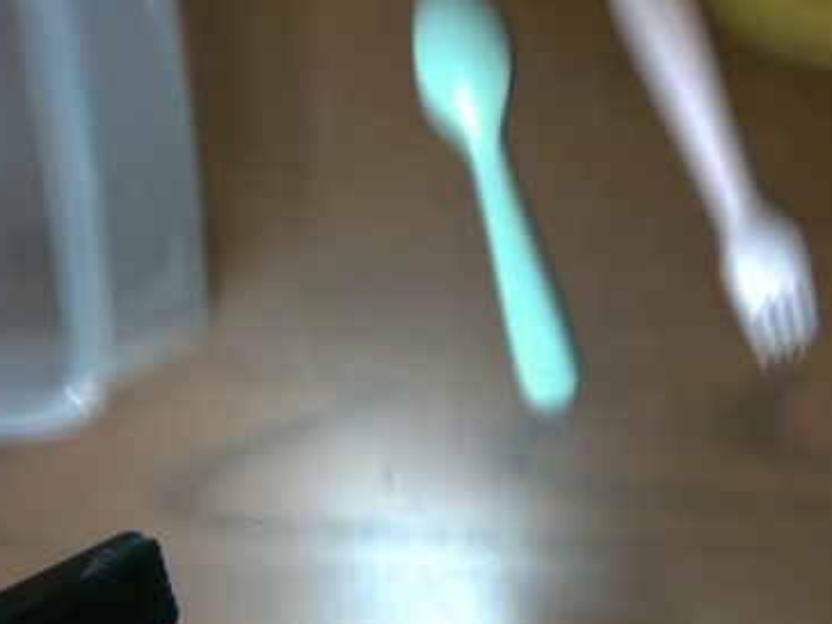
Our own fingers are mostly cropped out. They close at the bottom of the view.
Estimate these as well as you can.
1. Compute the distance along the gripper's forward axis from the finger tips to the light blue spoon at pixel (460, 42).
21.3 centimetres
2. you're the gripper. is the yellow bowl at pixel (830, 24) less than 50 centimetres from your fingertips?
yes
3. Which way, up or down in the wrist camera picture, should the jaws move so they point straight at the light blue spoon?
up
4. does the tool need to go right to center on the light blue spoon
no
